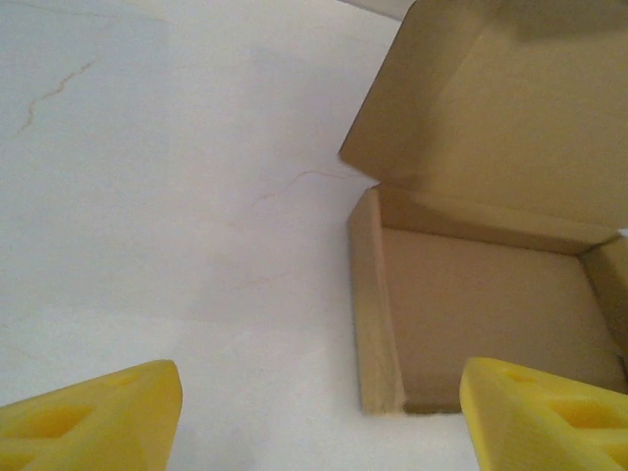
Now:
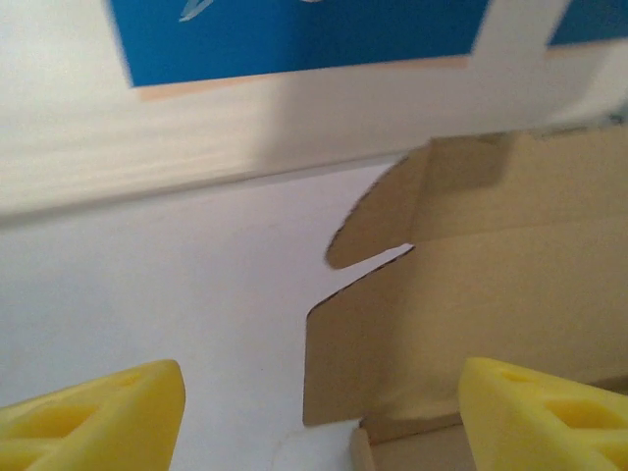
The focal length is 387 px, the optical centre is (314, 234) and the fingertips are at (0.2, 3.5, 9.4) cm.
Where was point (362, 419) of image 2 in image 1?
[378, 183]
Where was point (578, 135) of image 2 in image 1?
out of view
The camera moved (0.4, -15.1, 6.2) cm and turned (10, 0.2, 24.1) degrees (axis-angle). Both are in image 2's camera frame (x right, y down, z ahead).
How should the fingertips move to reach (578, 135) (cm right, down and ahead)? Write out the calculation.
Match in image 1: out of view, so can't triangulate
Depth ~ 14.1 cm
Right of the camera = (x - centre x) * depth / focal length = (578 - 314) * 14.1 / 387 = 9.6 cm
Down from the camera = (y - centre y) * depth / focal length = (135 - 234) * 14.1 / 387 = -3.6 cm
Offset = (right, down, depth) - fingertips = (9.6, -3.6, 14.1) - (0.2, 3.5, 9.4) = (9.4, -7.1, 4.7) cm
Between the fingers? no
